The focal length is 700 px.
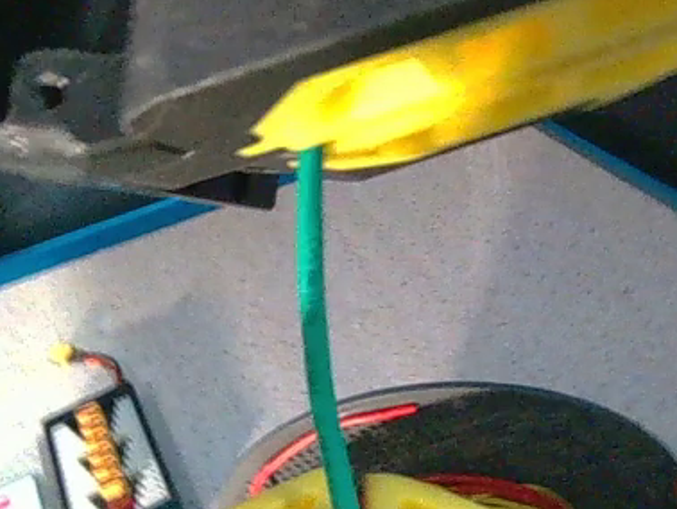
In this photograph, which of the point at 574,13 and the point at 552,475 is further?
the point at 552,475

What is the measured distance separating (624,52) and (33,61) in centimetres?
5.1

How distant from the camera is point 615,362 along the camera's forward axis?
1.604 feet

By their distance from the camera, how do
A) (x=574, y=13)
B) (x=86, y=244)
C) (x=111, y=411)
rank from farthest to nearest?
(x=86, y=244)
(x=111, y=411)
(x=574, y=13)

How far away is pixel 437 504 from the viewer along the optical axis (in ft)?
0.261

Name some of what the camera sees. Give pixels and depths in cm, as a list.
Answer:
- black spool (548, 445): 24.8 cm

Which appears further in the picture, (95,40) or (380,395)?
(380,395)

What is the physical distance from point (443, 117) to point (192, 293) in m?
0.587

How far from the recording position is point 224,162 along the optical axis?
0.071 metres

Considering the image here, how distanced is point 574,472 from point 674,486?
0.124 feet

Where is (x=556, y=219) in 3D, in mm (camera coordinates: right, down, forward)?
(198, -32, 634)

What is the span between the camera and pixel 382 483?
0.281ft

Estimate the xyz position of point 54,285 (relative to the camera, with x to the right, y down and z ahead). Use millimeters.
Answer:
(-273, 30, 680)

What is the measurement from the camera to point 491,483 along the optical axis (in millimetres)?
256

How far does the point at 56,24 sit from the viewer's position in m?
0.065

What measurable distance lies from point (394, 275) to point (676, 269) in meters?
0.228

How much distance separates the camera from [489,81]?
0.060 metres

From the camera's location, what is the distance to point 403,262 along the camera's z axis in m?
0.619
